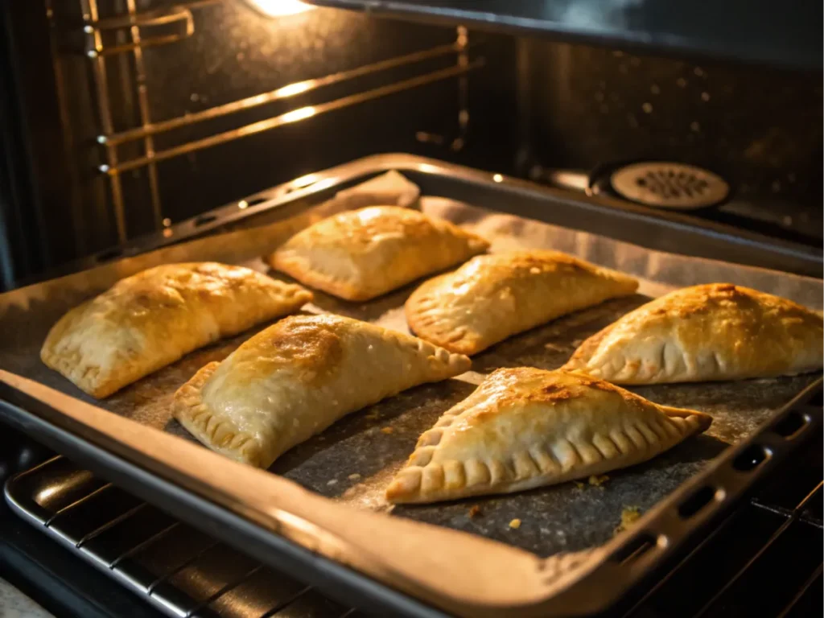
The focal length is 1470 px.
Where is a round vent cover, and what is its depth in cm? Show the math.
Pixel: (669, 185)
Opposite edges: (610, 179), (728, 191)
Size in the image = sqrt((728 - 610)^2 + (191 - 179)^2) = 119 px
Real size: about 7.5 cm
Depth = focal length * real size / size in the image = 1470 * 7.5 / 119 = 92.6 cm
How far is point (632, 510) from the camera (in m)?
0.627
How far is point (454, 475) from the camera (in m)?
0.640
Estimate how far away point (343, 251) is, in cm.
84.2
